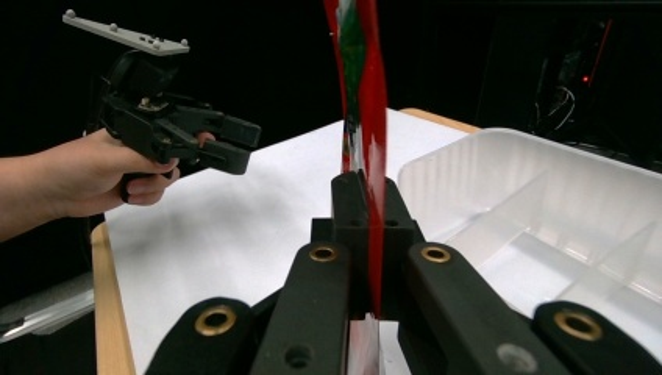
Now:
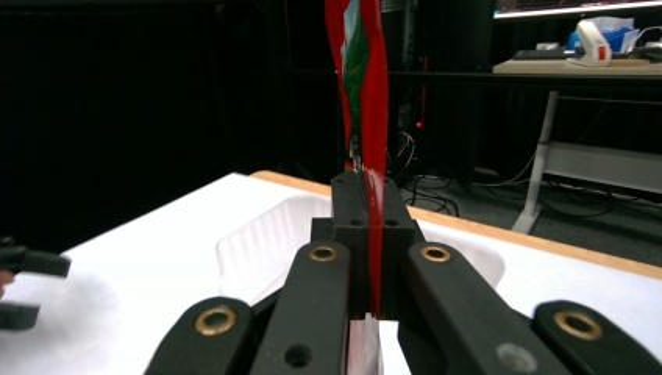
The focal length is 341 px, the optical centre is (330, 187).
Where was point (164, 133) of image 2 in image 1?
[304, 65]
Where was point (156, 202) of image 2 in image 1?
[289, 133]
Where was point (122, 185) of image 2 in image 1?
[263, 112]
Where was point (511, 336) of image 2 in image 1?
on the gripper
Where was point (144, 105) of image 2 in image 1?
[289, 34]
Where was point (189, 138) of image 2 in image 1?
[325, 72]
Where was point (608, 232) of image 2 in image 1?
out of view
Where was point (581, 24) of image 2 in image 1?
out of view
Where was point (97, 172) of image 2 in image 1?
[244, 97]
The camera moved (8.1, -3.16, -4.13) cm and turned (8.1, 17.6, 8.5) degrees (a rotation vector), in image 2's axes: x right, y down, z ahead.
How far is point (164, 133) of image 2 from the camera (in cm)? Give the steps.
Match in image 1: (304, 65)
Lens distortion: small
Without the rotation = (304, 65) rotated by (-8.1, -17.6, -8.5) degrees = (181, 123)
Disparity in x = 181 − 164 = 17 px
Pixels from centre = 181 − 330 = -149 px
Depth = (focal length × move right − pixels from centre × move ahead) ÷ disparity = (341 × 8.1 − (-149) × (-4.13)) ÷ 17 = (2762.1 − 615.37) ÷ 17 = 2146.73 ÷ 17 = 126.3 cm
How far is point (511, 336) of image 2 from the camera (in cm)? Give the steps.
Match in image 1: it moves with the camera, so can't triangulate
Depth by eye ≈ 5.1 cm
